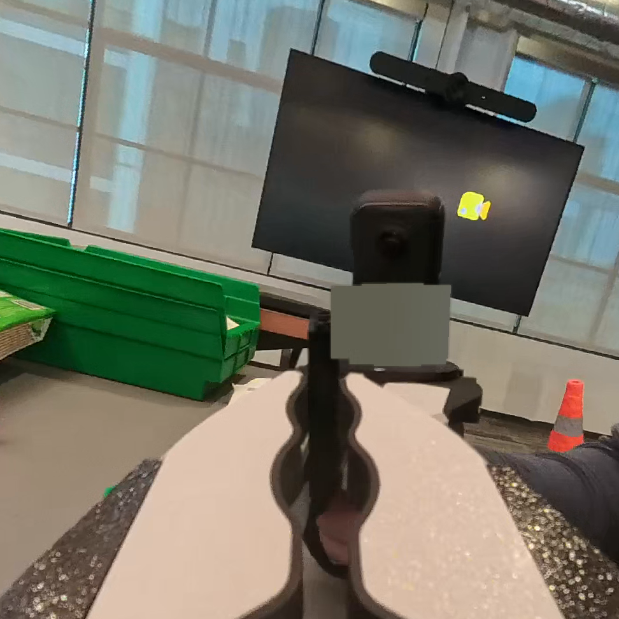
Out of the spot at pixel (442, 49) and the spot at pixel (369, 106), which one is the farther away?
The spot at pixel (442, 49)
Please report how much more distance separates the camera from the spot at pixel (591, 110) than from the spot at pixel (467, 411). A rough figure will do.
4.0 metres
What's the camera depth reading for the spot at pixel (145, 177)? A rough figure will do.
4.2 metres
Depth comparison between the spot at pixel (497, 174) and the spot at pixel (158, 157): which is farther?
The spot at pixel (158, 157)
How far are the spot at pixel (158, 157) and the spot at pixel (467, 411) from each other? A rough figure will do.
4.3 metres
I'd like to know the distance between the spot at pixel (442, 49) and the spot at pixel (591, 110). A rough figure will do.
1.2 metres
